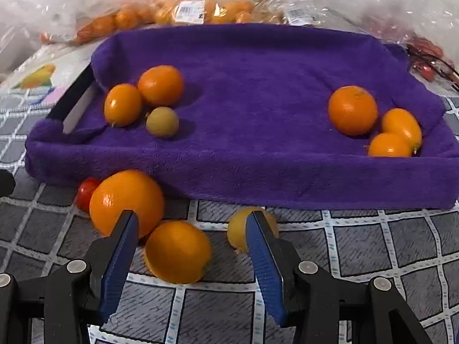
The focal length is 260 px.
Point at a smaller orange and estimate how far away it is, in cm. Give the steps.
Pixel: (124, 99)
Endpoints: (104, 105), (142, 105)
Span in the image = 142 - 104 = 38 px
True span ~ 3.2 cm
Distance = focal length * true span / span in the image = 260 * 3.2 / 38 = 21.9 cm
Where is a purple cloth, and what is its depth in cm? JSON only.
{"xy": [256, 138], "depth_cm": 19.3}
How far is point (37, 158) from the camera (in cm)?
16.9
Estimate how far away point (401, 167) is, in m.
0.121
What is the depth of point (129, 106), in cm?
20.6
